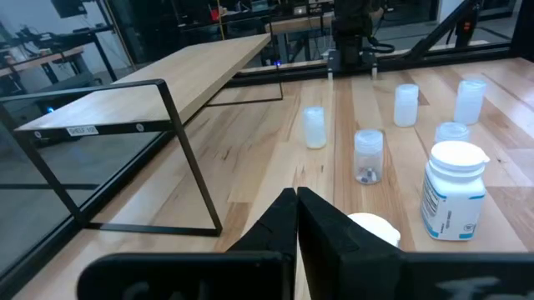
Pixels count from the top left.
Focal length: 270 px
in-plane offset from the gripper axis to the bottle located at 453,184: Right: 14 centimeters, then down: 5 centimeters.
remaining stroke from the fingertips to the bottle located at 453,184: 11 centimeters.
